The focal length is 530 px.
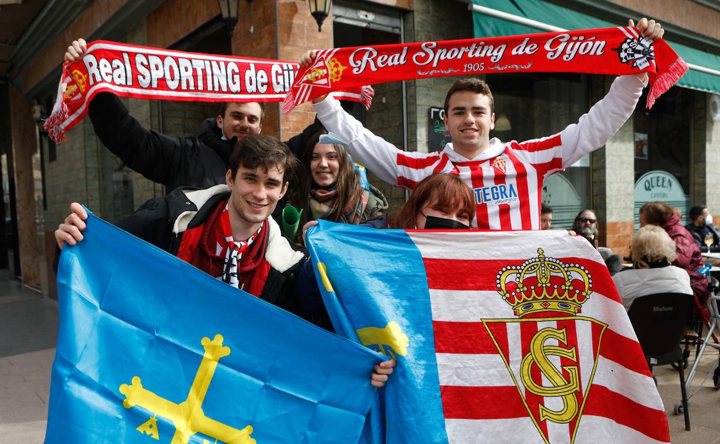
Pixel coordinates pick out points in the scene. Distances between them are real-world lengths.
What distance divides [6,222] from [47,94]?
7.31 m

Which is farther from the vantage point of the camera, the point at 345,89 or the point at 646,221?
the point at 646,221

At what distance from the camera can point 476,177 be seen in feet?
8.51

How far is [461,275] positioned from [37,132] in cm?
1235

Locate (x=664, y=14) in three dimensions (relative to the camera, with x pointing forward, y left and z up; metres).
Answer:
(9.18, -5.24, 3.57)

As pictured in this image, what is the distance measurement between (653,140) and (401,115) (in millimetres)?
6359

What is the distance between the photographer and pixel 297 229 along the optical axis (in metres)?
2.67

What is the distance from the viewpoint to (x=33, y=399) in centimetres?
467

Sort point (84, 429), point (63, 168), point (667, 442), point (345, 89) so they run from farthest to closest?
point (63, 168)
point (345, 89)
point (667, 442)
point (84, 429)

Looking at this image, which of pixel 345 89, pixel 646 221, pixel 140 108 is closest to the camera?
pixel 345 89

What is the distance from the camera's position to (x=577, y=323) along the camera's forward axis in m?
2.15

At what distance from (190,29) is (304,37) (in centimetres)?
182

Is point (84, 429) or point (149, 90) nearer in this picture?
point (84, 429)

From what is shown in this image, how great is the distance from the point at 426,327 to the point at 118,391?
1.11 metres

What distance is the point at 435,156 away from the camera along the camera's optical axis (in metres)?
2.79

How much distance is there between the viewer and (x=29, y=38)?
10297 mm

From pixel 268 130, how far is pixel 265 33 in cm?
91

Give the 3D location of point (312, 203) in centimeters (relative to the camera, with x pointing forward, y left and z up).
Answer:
(286, 26, 10)

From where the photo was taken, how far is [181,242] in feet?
7.07

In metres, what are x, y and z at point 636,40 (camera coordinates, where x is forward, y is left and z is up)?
(2.54, -1.32, 0.86)

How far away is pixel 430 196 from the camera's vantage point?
7.51 ft

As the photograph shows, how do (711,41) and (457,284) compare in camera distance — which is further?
(711,41)

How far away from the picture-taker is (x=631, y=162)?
8.95m
